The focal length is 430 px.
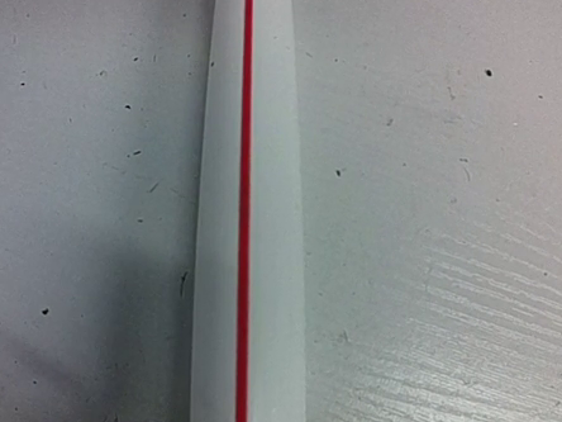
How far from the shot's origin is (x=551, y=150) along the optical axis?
0.120 metres

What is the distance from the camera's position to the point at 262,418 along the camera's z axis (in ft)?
0.273

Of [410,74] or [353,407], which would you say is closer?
[353,407]

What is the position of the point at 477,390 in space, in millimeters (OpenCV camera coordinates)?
(51, 45, 95)

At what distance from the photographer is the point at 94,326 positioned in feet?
0.347

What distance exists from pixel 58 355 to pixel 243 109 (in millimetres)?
85

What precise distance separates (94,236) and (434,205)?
0.097 metres

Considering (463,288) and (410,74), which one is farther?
(410,74)

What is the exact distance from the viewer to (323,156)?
122 millimetres

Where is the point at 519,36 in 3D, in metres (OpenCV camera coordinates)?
(0.091, -0.067, 0.139)

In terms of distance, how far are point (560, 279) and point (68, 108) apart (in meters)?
0.165

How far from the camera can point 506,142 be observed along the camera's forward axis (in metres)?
0.122

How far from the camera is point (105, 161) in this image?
0.411 feet

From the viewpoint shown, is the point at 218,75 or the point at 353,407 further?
the point at 218,75

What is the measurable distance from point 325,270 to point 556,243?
0.070m

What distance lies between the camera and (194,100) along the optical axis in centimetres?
13.2

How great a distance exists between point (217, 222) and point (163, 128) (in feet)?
0.138

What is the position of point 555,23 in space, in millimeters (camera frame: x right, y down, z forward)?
(113, -78, 142)

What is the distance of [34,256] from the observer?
11.4 centimetres

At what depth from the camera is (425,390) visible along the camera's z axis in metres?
0.096

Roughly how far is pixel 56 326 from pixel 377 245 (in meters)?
0.091
